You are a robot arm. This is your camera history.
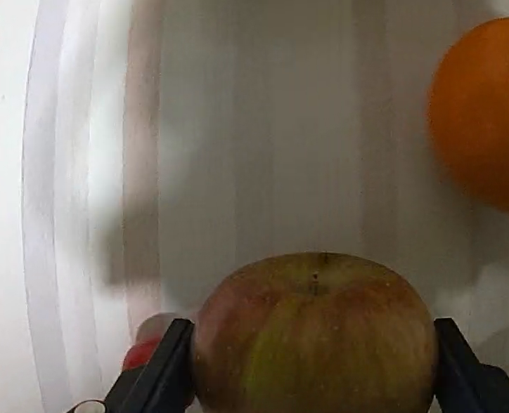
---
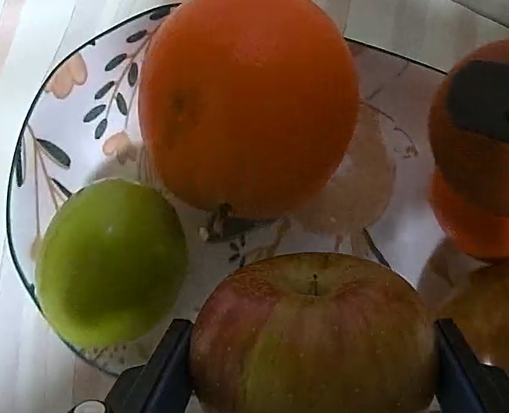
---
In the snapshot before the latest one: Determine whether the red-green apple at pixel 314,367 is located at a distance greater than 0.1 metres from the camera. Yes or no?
No

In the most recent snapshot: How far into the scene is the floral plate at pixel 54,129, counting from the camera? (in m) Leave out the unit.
0.167

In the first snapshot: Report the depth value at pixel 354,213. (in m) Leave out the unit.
0.142

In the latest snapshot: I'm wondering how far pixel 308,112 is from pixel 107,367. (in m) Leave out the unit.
0.123

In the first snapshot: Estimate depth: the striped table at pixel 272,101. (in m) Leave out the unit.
0.144

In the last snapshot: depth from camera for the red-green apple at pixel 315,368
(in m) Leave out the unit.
0.082

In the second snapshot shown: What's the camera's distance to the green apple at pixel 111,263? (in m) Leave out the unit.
0.132

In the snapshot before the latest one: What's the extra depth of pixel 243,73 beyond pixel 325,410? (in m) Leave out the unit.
0.064

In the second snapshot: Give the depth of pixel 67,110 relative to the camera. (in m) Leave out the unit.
0.169

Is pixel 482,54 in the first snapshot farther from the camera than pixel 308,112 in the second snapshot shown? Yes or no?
No

